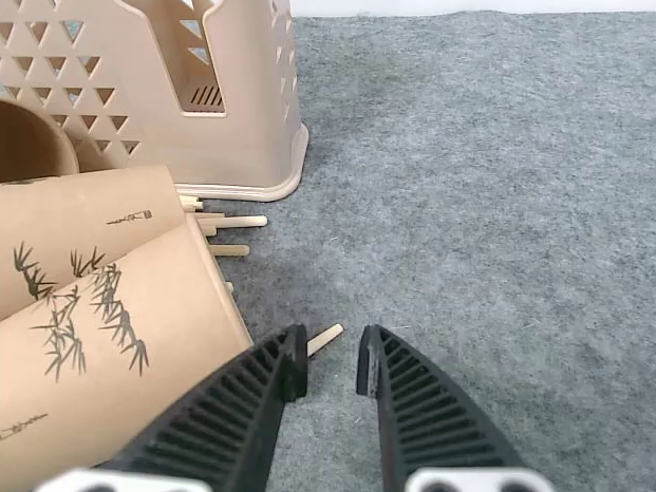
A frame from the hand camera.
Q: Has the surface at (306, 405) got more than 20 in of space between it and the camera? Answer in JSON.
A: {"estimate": false}
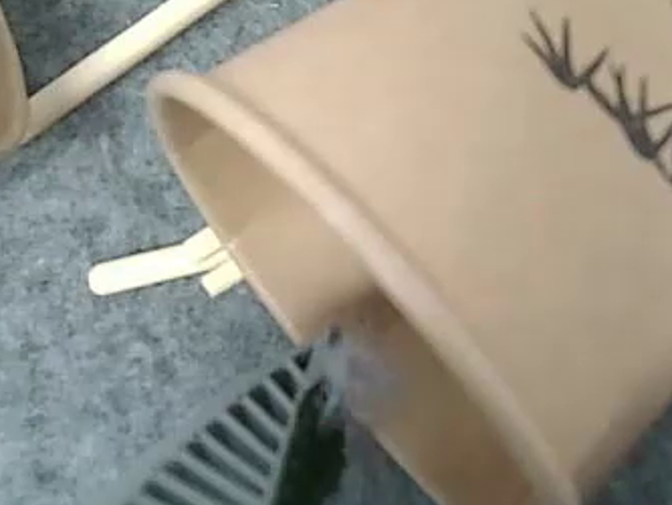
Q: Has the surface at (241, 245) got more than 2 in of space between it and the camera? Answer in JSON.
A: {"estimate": true}
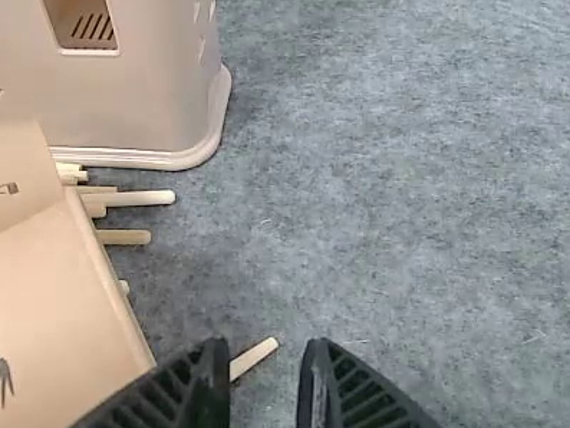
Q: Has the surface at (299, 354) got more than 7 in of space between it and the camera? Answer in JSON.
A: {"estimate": true}
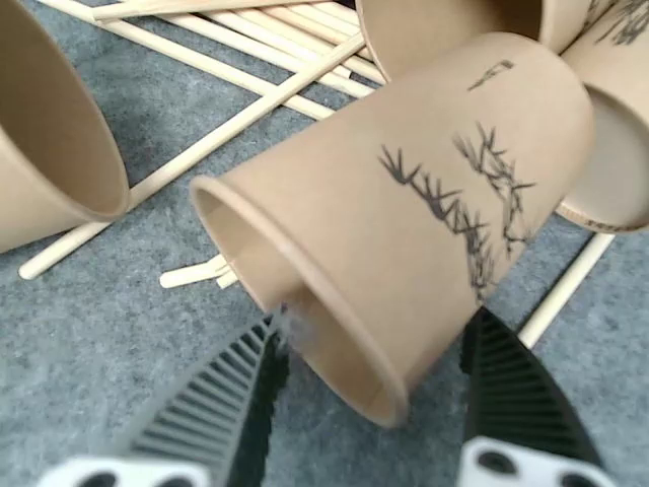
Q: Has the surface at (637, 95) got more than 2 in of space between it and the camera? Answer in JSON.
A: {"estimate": true}
